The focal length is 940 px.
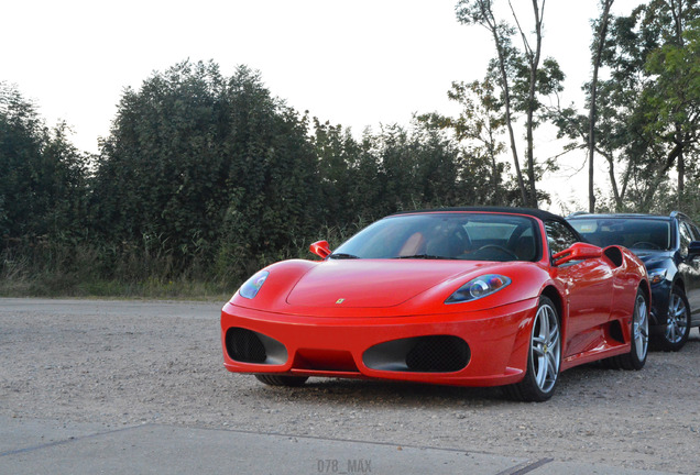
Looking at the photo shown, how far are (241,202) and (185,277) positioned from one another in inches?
150

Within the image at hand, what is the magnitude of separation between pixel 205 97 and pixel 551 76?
26.4 metres

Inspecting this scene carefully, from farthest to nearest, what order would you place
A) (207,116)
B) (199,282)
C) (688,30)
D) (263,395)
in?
(688,30) → (207,116) → (199,282) → (263,395)

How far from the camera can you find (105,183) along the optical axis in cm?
2333

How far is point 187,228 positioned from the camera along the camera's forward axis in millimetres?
22969

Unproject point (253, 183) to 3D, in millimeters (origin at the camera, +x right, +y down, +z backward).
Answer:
(-2413, -1365, -23438)

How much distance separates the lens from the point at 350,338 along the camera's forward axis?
5.71 metres

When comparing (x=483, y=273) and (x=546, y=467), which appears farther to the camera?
(x=483, y=273)

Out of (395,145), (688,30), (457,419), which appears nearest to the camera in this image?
(457,419)

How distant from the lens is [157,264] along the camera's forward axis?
2089cm

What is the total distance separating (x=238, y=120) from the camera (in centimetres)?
2398

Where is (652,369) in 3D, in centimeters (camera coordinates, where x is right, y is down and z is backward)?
(266, 117, -823)

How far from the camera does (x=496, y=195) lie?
34344 millimetres

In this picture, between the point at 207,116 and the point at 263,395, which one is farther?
the point at 207,116

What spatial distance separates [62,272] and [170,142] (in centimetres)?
480

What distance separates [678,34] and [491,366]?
142 feet

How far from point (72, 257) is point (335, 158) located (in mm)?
10497

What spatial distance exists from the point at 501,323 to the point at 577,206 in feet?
67.1

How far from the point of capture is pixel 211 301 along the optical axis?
1739 cm

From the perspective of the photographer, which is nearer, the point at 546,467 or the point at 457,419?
the point at 546,467

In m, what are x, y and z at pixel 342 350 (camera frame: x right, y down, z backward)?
(-0.04, 0.69, -5.73)

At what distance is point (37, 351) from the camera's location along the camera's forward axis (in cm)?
889

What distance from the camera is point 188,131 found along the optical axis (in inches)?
936
